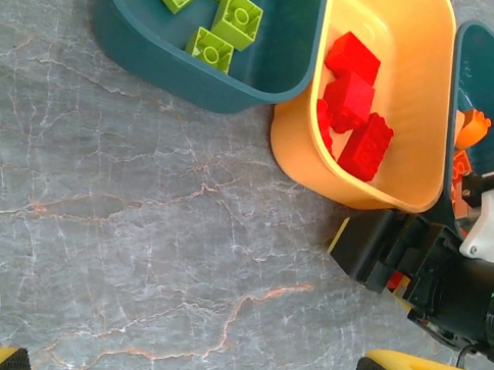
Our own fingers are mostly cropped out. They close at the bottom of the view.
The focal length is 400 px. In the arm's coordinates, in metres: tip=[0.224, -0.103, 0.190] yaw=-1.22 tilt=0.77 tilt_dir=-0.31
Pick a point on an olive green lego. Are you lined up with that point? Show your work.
Olive green lego: at (205, 46)
Spot straight below the gripper: (49, 309)
Error right in the image ~ 0.105 m
Error up in the image ~ 0.194 m
Image right, in the arm's axes = (cos(yaw), sin(yaw)) = (cos(-1.22), sin(-1.22)) = (0.344, -0.939)
Image up, in the arm's axes = (-sin(yaw), cos(yaw)) = (0.939, 0.344)
Move = error right * image right + error up * image up = 0.105 * (0.344, -0.939) + 0.194 * (0.939, 0.344) = (0.218, -0.032) m
Goal = tip + move = (0.224, -0.103) + (0.218, -0.032) = (0.442, -0.135) m
Length of the move = sqrt(0.218**2 + (-0.032)**2) = 0.220 m
Lined up (within 0.02 m)? 0.220 >= 0.02, so no
